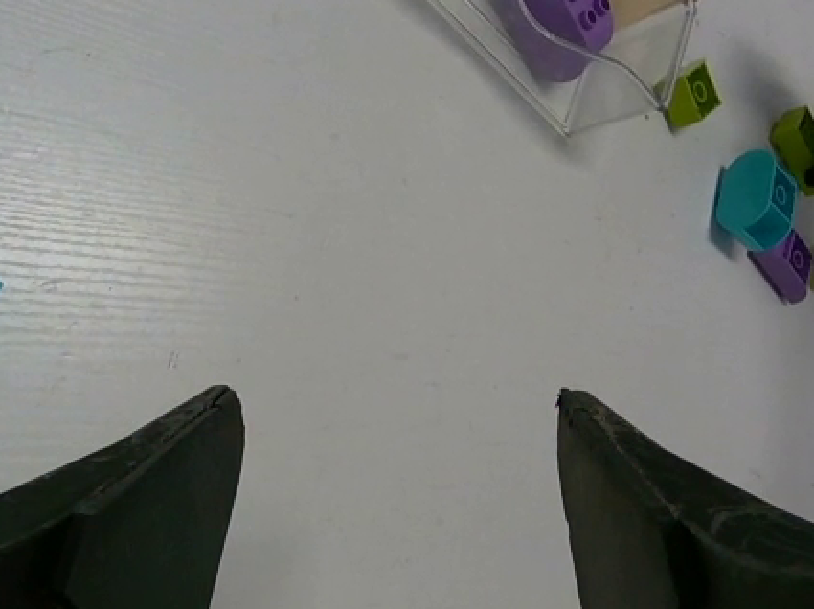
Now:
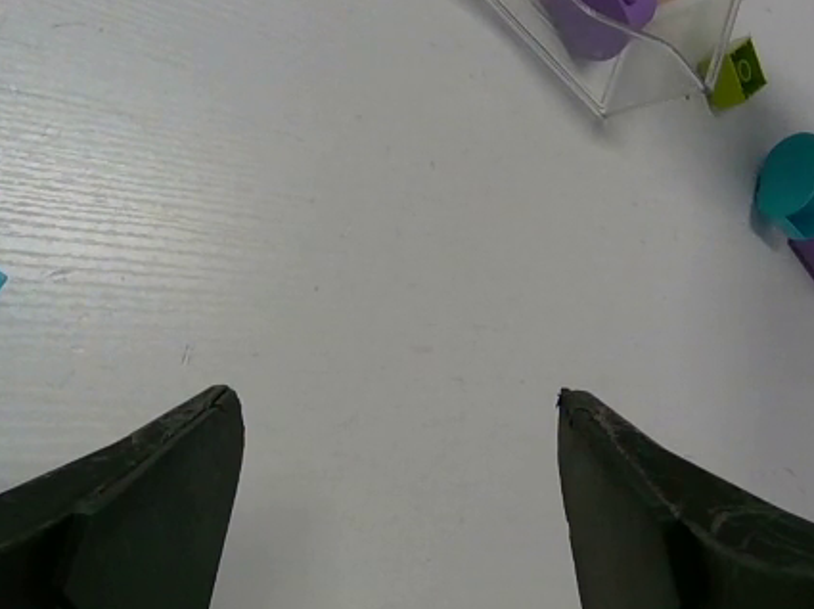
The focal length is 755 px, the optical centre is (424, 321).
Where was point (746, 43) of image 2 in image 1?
[700, 65]
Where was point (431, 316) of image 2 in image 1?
[406, 325]
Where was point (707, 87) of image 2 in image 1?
[663, 105]
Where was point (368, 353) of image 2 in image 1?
[346, 360]
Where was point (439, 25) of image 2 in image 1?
[408, 50]
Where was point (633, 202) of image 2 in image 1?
[597, 215]
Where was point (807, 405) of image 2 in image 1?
[771, 410]
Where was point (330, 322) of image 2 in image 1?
[309, 330]
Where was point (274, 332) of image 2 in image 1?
[256, 339]
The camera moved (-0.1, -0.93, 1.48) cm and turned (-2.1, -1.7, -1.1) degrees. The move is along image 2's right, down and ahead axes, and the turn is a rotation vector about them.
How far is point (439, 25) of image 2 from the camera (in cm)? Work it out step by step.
Same point in image 1: (408, 50)
Lens distortion: small
With the camera's turn undone = (408, 50) rotated by (2.1, 1.7, 1.1) degrees = (436, 18)
Shift in y = 18 - 25 = -7 px, too small to triangulate
Depth by eye ~ 34.5 cm
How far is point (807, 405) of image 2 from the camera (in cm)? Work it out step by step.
Same point in image 1: (771, 410)
Lens distortion: small
With the camera's turn undone = (771, 410) rotated by (2.1, 1.7, 1.1) degrees = (796, 390)
Shift in y = 390 - 405 = -15 px
Pixels from centre = 390 - 321 = 69 px
Depth = (focal length * move down - pixels from centre * move ahead) / shift = (755 * (-0.93) - 69 * 1.48) / (-15) = (-702.15 - 102.12) / (-15) = -804.27 / (-15) = 53.6 cm
